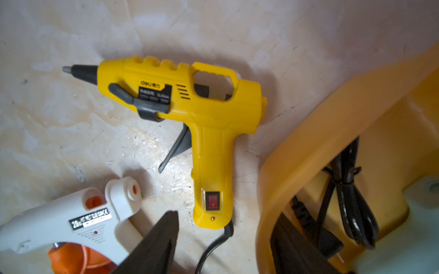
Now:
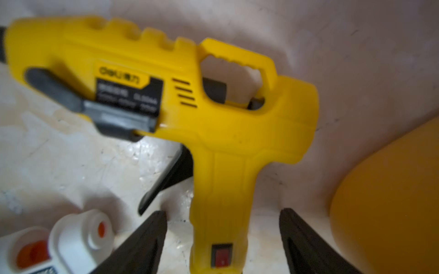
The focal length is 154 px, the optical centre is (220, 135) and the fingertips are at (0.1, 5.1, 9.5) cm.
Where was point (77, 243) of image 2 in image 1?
[121, 194]
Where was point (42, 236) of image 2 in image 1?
[97, 193]
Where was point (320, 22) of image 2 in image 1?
[270, 44]
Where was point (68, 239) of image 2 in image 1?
[116, 191]
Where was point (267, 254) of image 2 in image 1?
[252, 215]
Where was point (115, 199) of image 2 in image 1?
[143, 171]
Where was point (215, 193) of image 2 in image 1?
[204, 154]
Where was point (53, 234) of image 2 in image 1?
[107, 188]
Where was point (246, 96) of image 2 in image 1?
[226, 95]
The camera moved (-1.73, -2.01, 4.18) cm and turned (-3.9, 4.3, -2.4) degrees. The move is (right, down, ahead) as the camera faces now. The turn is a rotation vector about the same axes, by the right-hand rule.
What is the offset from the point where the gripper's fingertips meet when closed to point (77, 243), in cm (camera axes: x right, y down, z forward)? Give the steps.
Same point in image 1: (121, 194)
Lens distortion: small
Without the rotation = (121, 194) rotated by (3.9, -4.3, 2.4) degrees = (104, 181)
Parallax in y = 181 − 243 = -62 px
Pixels from centre = 181 − 135 = 46 px
Depth = (focal length × move down − pixels from centre × move ahead) / parallax = (154 × (-2.01) − 46 × 4.18) / (-62) = (-309.54 − 192.28) / (-62) = -501.82 / (-62) = 8.1 cm
Right of the camera ≈ -7.5 cm
Down from the camera ≈ 5.3 cm
From the fingertips = (right, down, depth) − fingertips = (-7.5, 5.3, 8.1) − (0.1, 5.1, 9.5) = (-7.6, 0.2, -1.4) cm
Is that point where the fingertips would close? no
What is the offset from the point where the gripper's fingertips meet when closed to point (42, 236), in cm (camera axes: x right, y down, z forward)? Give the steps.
Same point in image 1: (97, 193)
Lens distortion: small
Without the rotation = (97, 193) rotated by (3.9, -4.3, 2.4) degrees = (78, 179)
Parallax in y = 179 − 236 = -57 px
Pixels from centre = 179 − 135 = 44 px
Depth = (focal length × move down − pixels from centre × move ahead) / parallax = (154 × (-2.01) − 44 × 4.18) / (-57) = (-309.54 − 183.92) / (-57) = -493.46 / (-57) = 8.7 cm
Right of the camera ≈ -10.1 cm
Down from the camera ≈ 5.4 cm
From the fingertips = (right, down, depth) − fingertips = (-10.1, 5.4, 8.7) − (0.1, 5.1, 9.5) = (-10.2, 0.3, -0.8) cm
Is that point where the fingertips would close? no
